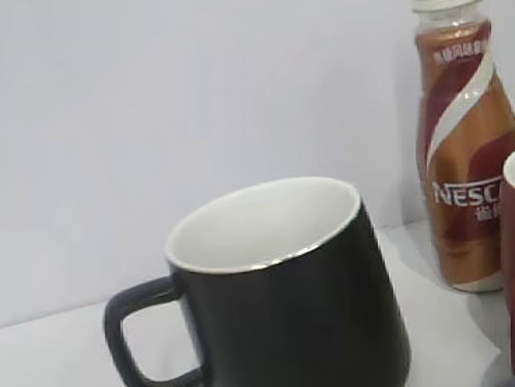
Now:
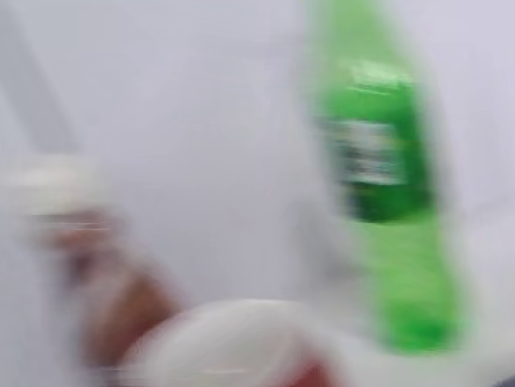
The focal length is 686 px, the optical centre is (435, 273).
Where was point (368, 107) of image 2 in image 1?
out of view
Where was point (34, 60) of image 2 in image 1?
out of view
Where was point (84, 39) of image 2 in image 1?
out of view
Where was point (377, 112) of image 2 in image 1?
out of view
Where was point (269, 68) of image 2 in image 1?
out of view
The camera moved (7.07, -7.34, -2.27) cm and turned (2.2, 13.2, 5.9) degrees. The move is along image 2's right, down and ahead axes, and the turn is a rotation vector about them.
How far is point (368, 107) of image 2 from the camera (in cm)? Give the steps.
Same point in image 1: out of view, so can't triangulate
Depth by eye ≈ 34.1 cm
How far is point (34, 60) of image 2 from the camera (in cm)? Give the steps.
Same point in image 1: out of view, so can't triangulate
Depth by eye ≈ 35.6 cm
